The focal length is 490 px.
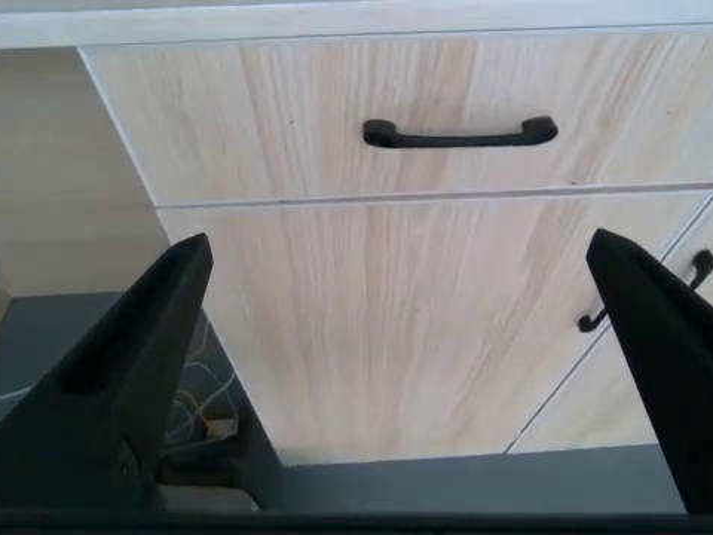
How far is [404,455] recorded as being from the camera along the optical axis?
0.94 m

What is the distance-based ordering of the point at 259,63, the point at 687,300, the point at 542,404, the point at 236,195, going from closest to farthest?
1. the point at 687,300
2. the point at 259,63
3. the point at 236,195
4. the point at 542,404

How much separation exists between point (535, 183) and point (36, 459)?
0.41m

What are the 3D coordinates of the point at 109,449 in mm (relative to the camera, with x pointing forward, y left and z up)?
(69, 35, -26)

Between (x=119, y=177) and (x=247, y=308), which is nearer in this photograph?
(x=247, y=308)

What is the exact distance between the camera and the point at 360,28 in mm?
278

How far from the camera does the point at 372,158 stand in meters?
0.37

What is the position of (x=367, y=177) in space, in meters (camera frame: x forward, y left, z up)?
(0.386, -0.010, 0.071)

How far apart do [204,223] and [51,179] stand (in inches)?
27.97

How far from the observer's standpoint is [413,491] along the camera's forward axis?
0.92 meters

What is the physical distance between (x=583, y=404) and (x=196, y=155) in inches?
27.78

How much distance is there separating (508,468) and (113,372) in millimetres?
996

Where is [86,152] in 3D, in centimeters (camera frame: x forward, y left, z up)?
(89.0, 48.6, 20.8)

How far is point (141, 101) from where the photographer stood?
306 mm

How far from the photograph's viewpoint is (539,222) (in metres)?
0.44

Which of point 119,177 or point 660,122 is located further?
point 119,177

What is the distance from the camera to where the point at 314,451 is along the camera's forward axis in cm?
90.4

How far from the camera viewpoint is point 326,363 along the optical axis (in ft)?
2.03

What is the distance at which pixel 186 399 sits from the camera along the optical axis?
110.7cm

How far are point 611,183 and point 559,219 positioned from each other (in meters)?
0.05

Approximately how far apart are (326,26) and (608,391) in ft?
2.28

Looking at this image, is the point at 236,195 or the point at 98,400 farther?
the point at 236,195

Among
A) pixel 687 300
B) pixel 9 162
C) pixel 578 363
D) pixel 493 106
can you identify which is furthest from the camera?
pixel 9 162
